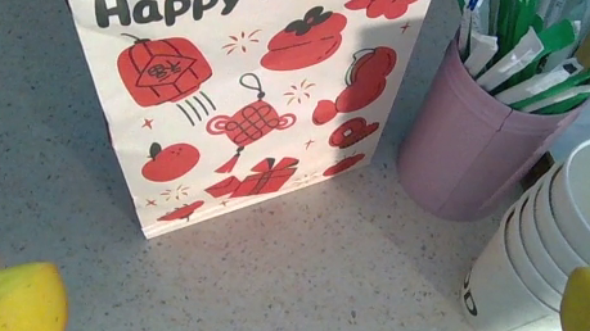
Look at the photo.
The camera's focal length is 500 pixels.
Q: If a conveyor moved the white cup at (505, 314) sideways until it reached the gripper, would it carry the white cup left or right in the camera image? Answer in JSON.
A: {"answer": "left"}
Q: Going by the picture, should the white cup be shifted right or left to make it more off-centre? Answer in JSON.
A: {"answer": "right"}
